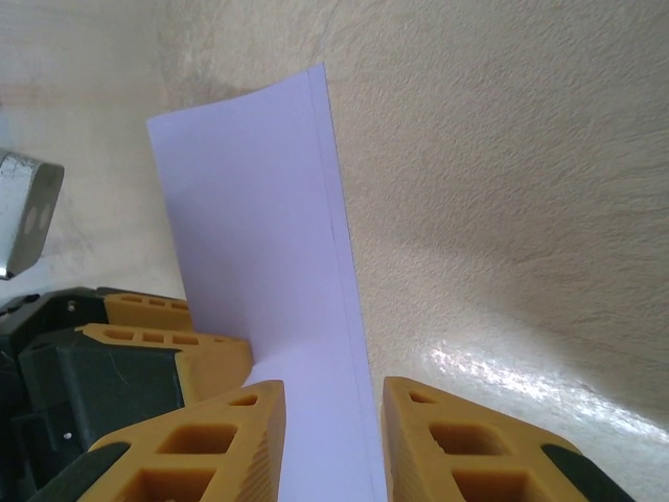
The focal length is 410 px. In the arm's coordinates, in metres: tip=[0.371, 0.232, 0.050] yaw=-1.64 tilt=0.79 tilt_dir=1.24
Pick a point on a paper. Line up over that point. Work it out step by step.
Paper: pixel (249, 166)
Going straight down, the gripper lands at: (429, 337)
Offset right in the picture ≈ -0.084 m
Offset up in the picture ≈ 0.044 m
Picture right, in the arm's axes = (cos(yaw), sin(yaw)) = (cos(-1.64), sin(-1.64)) = (-0.069, -0.998)
Picture up, in the arm's axes = (-sin(yaw), cos(yaw)) = (0.998, -0.069)
Move = offset right * picture right + offset up * picture up = -0.084 * (-0.069, -0.998) + 0.044 * (0.998, -0.069) = (0.050, 0.081) m
New position = tip + move = (0.371, 0.232) + (0.050, 0.081) = (0.421, 0.313) m
Length of the move = sqrt(0.050^2 + 0.081^2) = 0.095 m
Lined up before the move (within 0.02 m)? 0.095 >= 0.02, so no
